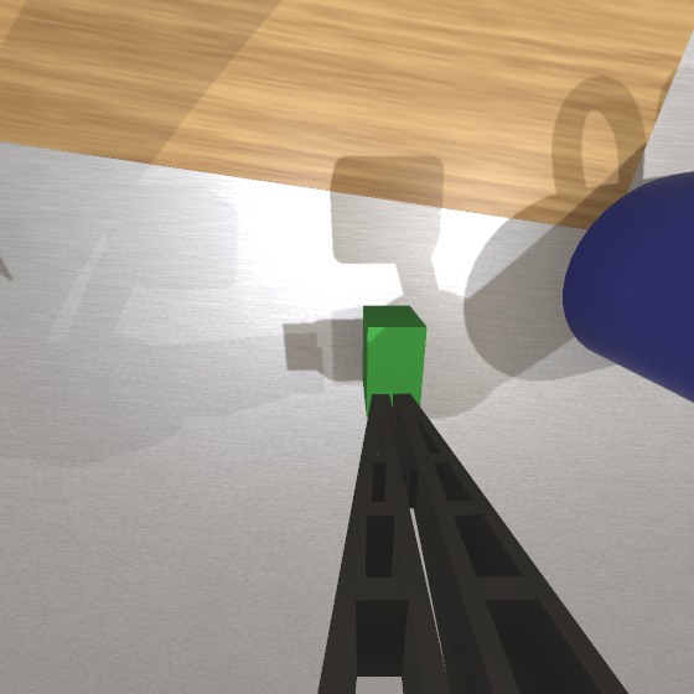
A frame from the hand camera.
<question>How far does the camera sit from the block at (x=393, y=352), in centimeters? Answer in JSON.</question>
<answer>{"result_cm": 11.7}</answer>
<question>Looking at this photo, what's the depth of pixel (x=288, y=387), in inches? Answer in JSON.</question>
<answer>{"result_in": 6.3}</answer>
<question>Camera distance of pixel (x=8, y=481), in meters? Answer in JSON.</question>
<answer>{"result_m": 0.180}</answer>
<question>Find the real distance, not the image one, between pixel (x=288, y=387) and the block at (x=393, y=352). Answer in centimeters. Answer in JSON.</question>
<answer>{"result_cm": 6.6}</answer>
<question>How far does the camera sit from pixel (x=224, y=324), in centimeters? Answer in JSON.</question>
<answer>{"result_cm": 14.8}</answer>
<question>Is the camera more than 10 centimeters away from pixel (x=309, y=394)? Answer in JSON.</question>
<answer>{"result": true}</answer>
